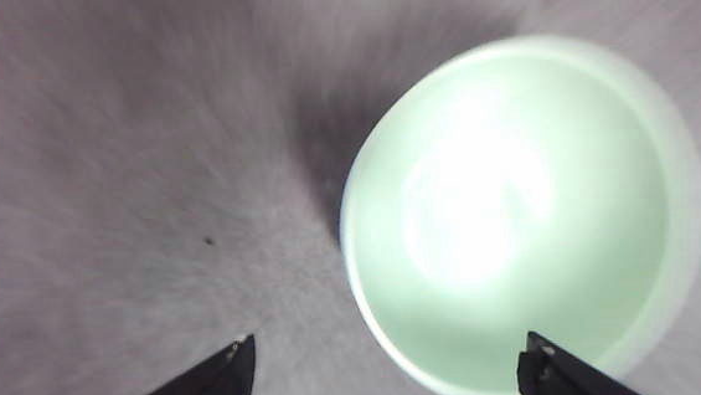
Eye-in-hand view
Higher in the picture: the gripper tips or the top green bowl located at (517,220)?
In the picture, the top green bowl located at (517,220) appears higher than the gripper tips.
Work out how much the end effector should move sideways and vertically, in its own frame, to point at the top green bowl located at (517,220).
Move the gripper 2.6 inches right and 0.9 inches down.
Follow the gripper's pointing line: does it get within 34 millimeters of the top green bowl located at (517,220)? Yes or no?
no
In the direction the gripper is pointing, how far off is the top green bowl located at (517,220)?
That'd be 6.4 inches.
